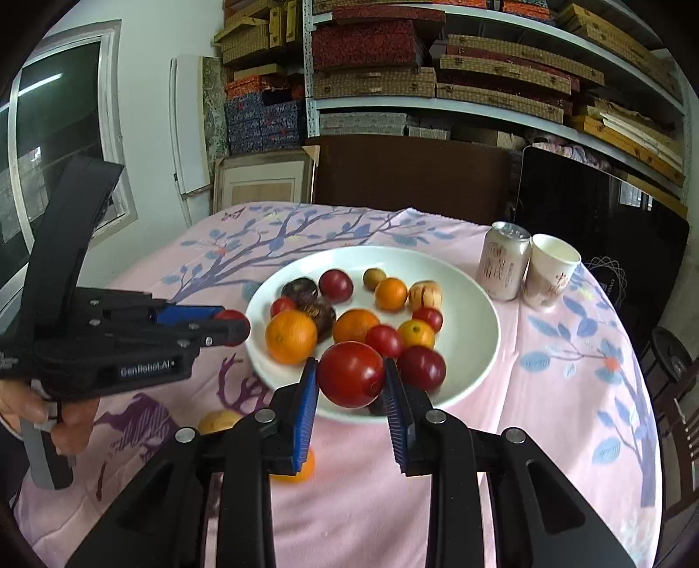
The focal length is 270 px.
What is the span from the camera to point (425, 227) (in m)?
0.481

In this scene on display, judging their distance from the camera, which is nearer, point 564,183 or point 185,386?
point 185,386

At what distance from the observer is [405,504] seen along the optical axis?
0.142 m

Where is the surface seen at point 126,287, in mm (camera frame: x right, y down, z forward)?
(-405, -18, 358)

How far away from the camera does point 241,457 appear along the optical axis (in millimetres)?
59

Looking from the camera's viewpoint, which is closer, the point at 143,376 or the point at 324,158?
the point at 143,376

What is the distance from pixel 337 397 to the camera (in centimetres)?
11.3

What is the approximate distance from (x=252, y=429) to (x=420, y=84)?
3.782 feet

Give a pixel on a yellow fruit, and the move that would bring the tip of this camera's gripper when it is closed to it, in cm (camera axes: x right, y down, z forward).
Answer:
(219, 422), offset (-9.7, 5.3, 3.4)

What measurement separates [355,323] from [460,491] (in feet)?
0.604

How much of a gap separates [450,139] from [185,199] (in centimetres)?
136.6

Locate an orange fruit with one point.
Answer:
(304, 472)

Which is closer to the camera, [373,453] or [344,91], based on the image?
[373,453]

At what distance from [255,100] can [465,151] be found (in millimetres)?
1111

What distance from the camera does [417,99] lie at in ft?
2.700

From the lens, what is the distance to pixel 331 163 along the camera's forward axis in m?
1.086

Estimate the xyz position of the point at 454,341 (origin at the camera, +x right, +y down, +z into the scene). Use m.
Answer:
(0.103, 0.044, 0.254)

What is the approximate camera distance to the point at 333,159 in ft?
3.534

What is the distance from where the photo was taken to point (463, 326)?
265 mm
